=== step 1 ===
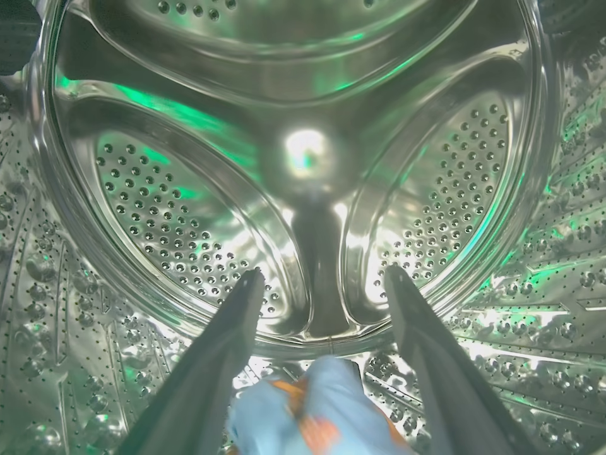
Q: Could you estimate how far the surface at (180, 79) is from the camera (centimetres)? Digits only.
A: 29.9
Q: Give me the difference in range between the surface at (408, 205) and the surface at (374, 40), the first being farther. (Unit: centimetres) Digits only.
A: 6.1
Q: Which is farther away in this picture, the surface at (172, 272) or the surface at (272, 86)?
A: surface at (172, 272)
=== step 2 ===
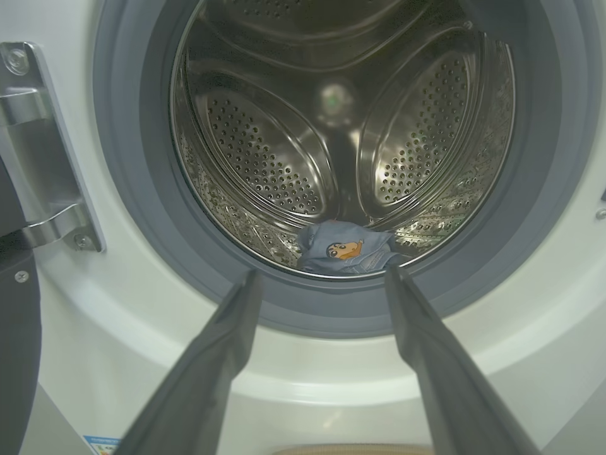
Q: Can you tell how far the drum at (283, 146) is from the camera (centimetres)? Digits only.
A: 57.2
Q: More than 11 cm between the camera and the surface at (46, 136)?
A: Yes.
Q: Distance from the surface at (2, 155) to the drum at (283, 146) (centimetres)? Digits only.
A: 42.1
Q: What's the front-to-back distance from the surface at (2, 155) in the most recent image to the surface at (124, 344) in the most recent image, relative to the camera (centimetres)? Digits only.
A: 9.1
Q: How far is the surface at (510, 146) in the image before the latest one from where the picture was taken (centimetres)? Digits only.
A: 31.9
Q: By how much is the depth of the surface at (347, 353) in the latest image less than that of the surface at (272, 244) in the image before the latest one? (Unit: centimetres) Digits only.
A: 4.8
